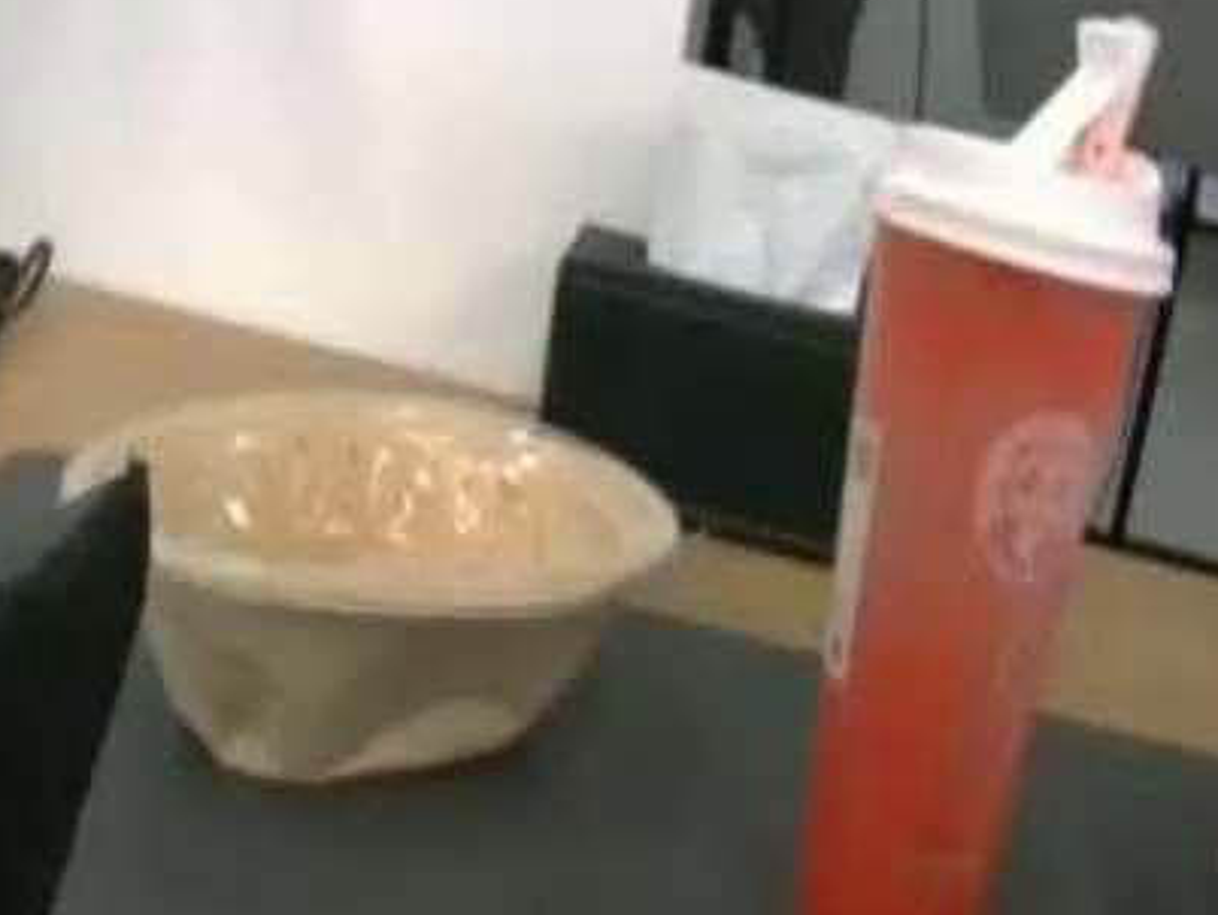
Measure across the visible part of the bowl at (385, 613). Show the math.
Actual size ≈ 13.0 cm
Edge pixels: (355, 392), (406, 767)
Apparent size = √((406 − 355)² + (767 − 392)²) = 378 px
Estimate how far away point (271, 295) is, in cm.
96.1
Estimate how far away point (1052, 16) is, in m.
2.124
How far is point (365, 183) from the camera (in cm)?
94.0
